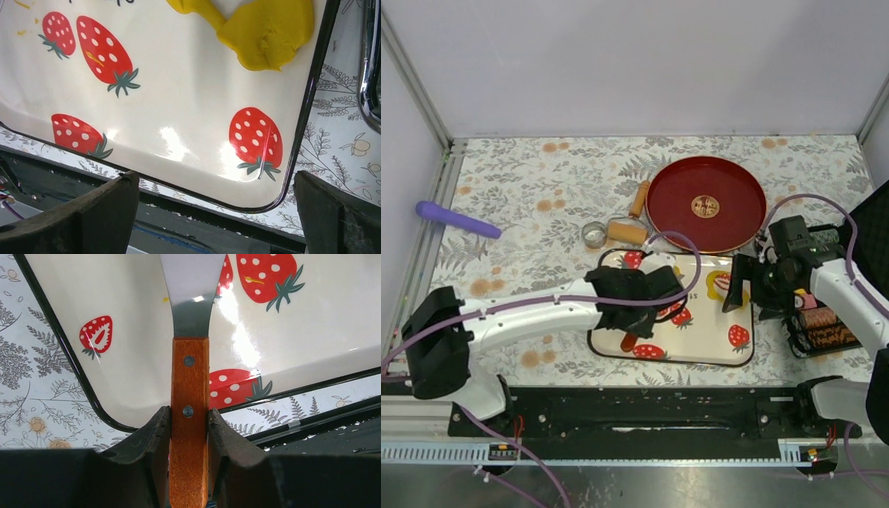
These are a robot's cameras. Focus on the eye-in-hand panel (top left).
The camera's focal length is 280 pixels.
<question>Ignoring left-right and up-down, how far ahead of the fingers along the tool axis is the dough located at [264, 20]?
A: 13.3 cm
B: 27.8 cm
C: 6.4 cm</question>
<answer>C</answer>
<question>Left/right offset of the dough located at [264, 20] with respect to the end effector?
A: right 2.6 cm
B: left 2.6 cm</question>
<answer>A</answer>
